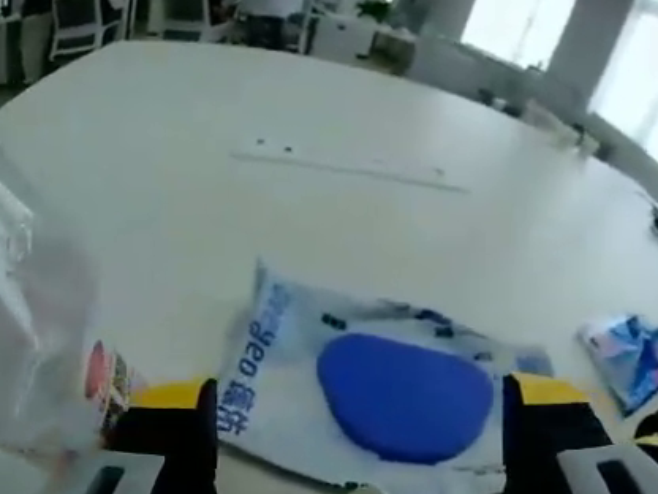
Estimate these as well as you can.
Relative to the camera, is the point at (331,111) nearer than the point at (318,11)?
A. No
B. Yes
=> B. Yes
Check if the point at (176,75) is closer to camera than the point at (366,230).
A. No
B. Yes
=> A. No
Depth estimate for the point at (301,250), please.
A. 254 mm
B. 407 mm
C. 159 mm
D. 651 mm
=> A. 254 mm
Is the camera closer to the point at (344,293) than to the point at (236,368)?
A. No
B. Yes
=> A. No
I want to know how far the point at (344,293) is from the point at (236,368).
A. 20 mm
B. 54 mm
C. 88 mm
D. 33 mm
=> C. 88 mm
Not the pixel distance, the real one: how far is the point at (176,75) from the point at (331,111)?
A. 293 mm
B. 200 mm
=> A. 293 mm
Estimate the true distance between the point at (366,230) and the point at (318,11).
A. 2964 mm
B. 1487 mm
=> A. 2964 mm
